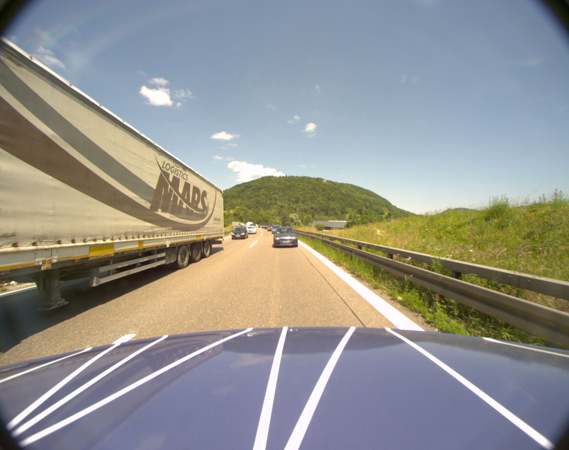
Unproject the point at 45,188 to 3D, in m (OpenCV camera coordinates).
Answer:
(-3.66, -0.59, 3.04)

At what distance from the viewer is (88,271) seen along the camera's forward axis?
148 inches

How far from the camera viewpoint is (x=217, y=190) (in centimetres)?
1191

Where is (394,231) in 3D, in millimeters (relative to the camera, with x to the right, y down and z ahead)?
(6995, 294, 12790)

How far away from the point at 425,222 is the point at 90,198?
601 inches

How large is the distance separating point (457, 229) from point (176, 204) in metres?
12.5

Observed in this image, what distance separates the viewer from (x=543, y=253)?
583cm

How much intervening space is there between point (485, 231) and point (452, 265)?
23.6 feet

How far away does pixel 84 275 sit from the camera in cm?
427

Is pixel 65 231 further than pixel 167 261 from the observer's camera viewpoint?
No

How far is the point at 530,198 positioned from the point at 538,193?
1.92ft

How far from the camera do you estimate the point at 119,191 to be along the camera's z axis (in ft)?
14.7

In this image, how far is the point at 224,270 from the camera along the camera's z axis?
7.63m

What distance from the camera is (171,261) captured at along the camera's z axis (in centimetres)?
691

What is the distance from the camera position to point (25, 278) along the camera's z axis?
2779 millimetres

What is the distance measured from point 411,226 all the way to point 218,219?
40.1ft

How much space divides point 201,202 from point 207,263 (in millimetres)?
2846

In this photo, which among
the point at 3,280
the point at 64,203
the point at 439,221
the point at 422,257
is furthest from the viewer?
the point at 439,221

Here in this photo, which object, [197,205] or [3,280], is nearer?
[3,280]

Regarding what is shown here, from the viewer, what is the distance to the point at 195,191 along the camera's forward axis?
869 cm

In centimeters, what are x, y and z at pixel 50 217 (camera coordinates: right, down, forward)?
(-365, -15, 310)

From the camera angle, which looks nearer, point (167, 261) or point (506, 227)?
point (167, 261)

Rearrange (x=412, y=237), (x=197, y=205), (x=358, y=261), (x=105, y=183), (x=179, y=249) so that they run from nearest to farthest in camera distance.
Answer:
(x=105, y=183) < (x=358, y=261) < (x=179, y=249) < (x=197, y=205) < (x=412, y=237)
